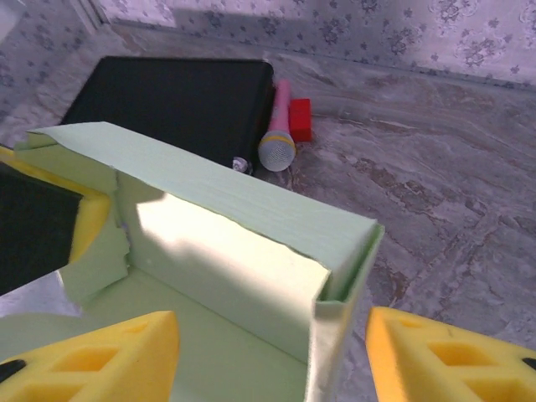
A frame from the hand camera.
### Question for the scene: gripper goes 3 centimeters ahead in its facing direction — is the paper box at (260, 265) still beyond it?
yes

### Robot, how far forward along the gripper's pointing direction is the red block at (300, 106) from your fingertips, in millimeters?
430 millimeters

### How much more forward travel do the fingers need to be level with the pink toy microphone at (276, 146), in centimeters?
35.0 centimeters

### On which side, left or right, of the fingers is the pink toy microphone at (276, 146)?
right

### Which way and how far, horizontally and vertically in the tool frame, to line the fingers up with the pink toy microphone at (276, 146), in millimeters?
right 10 millimeters, down 47 millimeters

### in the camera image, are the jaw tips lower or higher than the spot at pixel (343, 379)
higher

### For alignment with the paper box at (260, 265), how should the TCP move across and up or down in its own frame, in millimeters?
left 5 millimeters, down 26 millimeters

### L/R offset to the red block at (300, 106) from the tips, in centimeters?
right 4.7 centimeters

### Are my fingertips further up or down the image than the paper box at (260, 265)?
down

